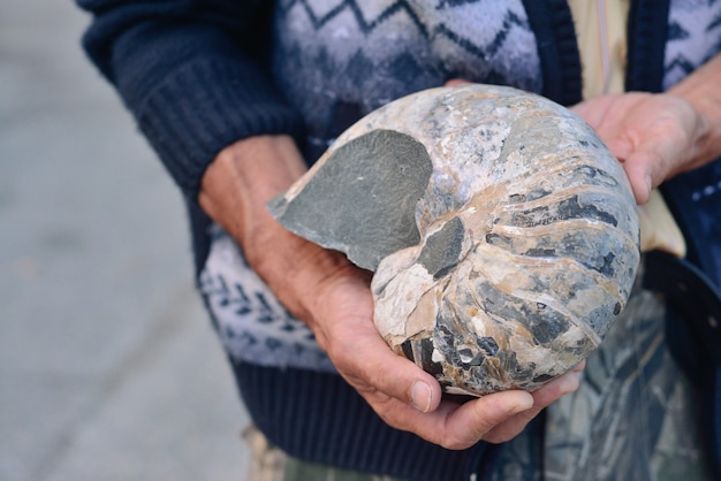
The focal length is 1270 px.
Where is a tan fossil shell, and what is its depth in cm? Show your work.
Position in the image: (477, 233)
Edge pixels: (332, 146), (619, 312)
Apparent size = √((619 - 332)² + (312 - 146)²) = 332 px
Physical size ≈ 18.5 cm
Distance from the camera = focal length × physical size / apparent size = 1270 × 18.5 / 332 = 70.8 cm
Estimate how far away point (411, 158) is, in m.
0.750
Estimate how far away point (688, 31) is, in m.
0.837
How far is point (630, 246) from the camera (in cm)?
70.1
